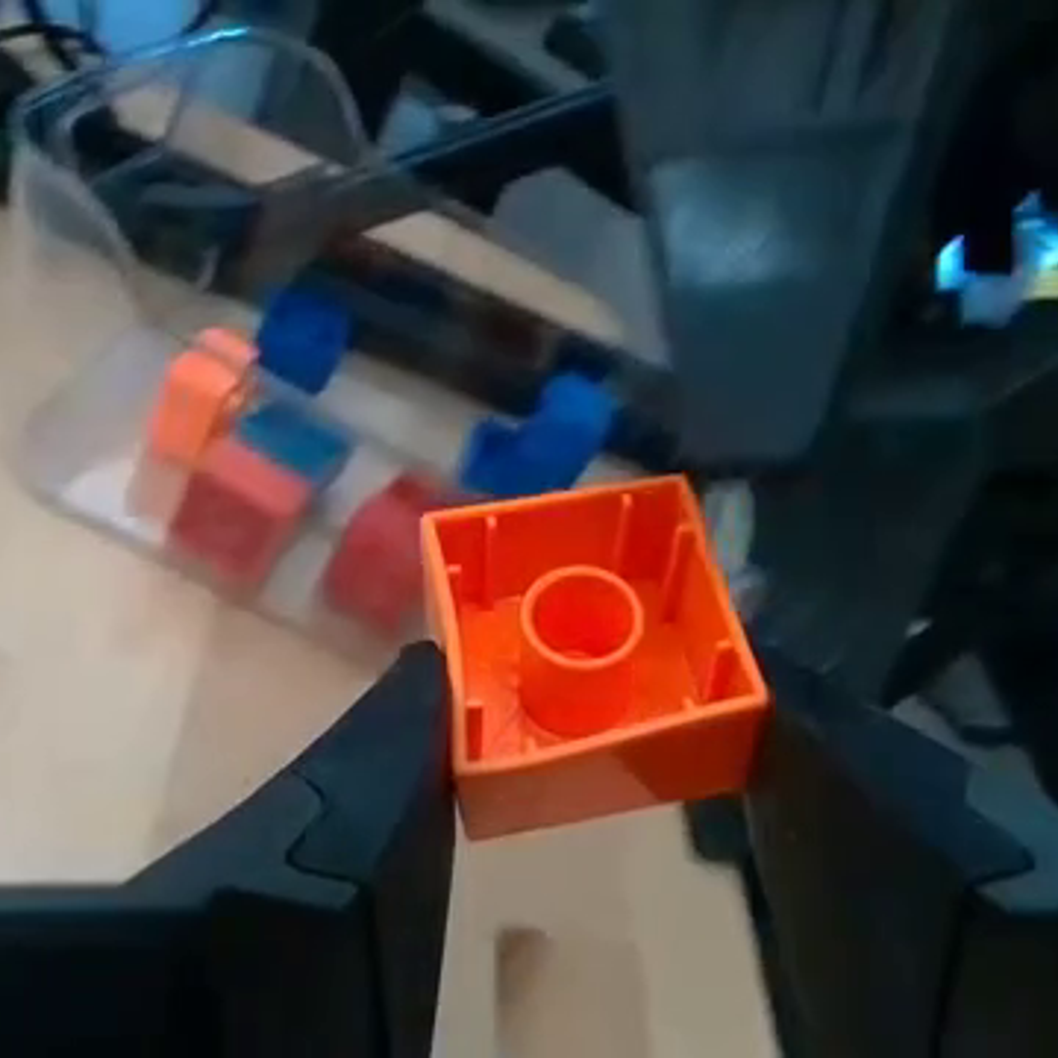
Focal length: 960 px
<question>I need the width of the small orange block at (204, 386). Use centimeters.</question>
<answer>~2.4 centimeters.</answer>
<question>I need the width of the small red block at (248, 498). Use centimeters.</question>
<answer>~3.4 centimeters.</answer>
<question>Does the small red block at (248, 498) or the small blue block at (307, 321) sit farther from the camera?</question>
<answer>The small blue block.</answer>
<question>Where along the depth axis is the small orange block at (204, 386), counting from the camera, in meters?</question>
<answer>~0.309 meters.</answer>
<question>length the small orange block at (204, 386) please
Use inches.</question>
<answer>~1.9 inches.</answer>
